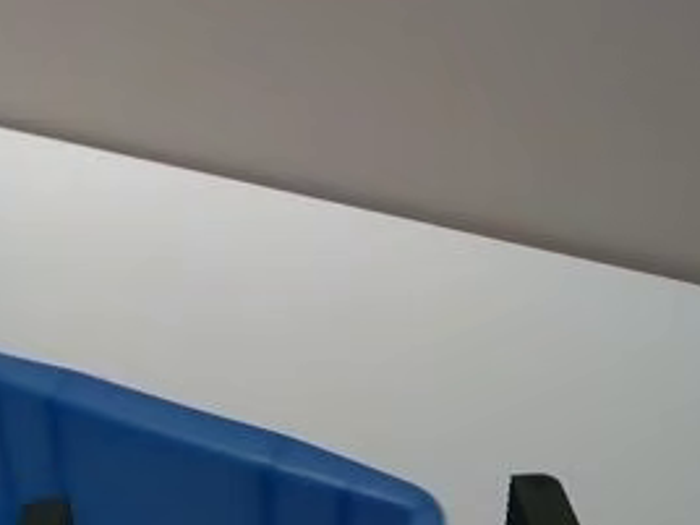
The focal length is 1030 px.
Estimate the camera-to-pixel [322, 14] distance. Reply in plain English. Pixel [322, 14] is at a depth of 0.513 meters.
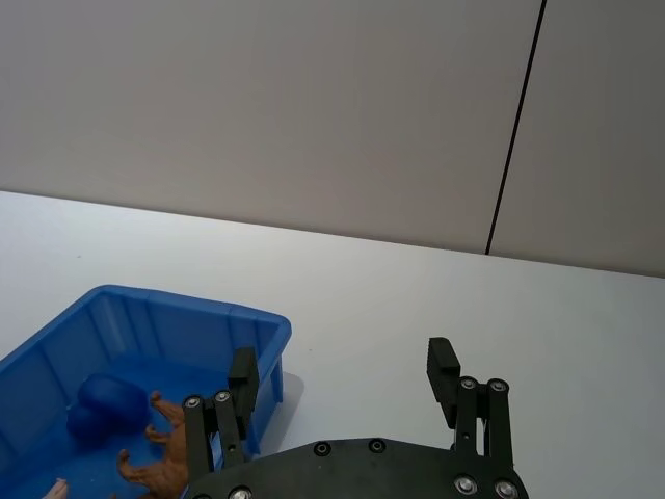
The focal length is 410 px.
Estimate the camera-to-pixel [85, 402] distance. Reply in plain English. Pixel [85, 402] is at a depth of 0.286 meters.
